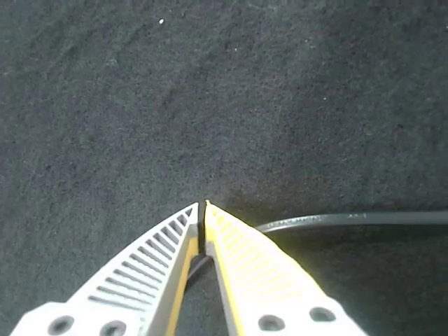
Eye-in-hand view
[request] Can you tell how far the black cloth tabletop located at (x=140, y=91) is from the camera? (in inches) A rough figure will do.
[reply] ~6 in
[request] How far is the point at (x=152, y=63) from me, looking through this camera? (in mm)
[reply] ~144 mm
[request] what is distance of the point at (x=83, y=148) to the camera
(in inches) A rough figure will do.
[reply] ~6 in
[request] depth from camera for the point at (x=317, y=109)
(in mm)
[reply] ~124 mm
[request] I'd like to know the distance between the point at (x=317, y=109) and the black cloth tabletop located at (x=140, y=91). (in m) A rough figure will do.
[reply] ~0.08 m
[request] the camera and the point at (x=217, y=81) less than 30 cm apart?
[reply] Yes
